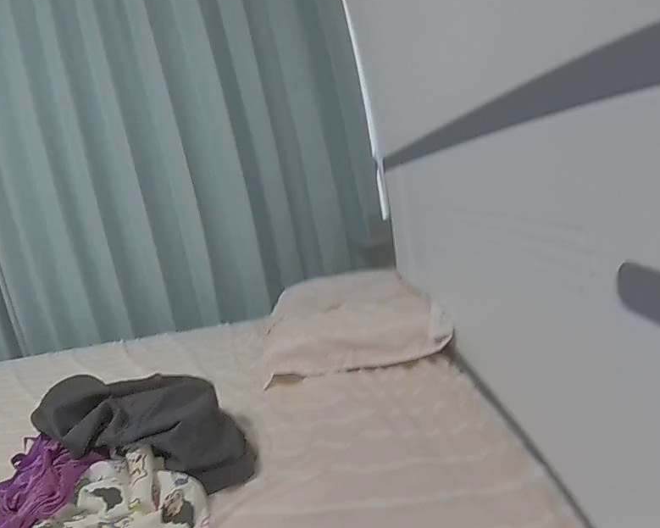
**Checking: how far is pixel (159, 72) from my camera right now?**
Depth: 166.5 centimeters.

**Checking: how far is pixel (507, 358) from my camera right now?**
Depth: 63.0 centimeters.

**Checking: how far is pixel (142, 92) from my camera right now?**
Depth: 167.5 centimeters.

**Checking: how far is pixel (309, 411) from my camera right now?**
Depth: 76.7 centimeters.

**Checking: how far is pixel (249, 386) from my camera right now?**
Depth: 91.2 centimeters.

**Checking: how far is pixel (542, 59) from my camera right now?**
Depth: 45.0 centimeters.

